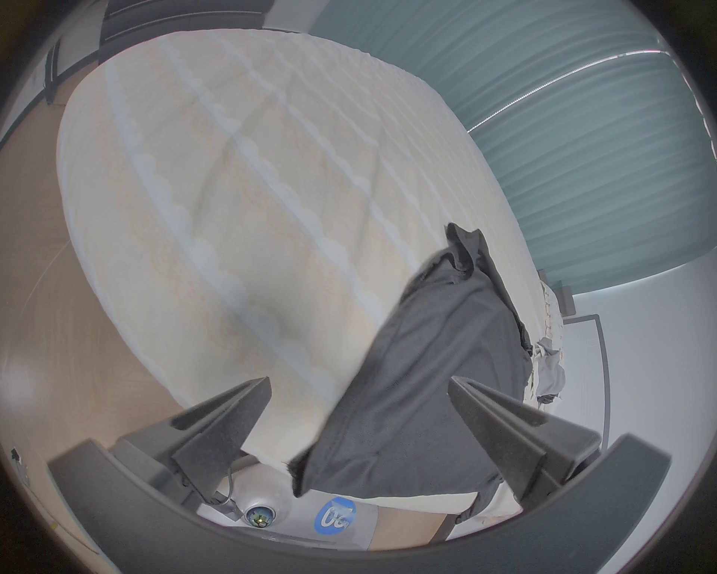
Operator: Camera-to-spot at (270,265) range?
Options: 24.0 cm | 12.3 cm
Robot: 12.3 cm
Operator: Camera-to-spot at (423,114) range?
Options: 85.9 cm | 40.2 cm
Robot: 40.2 cm
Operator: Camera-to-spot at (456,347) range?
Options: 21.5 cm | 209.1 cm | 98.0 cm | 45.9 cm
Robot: 21.5 cm
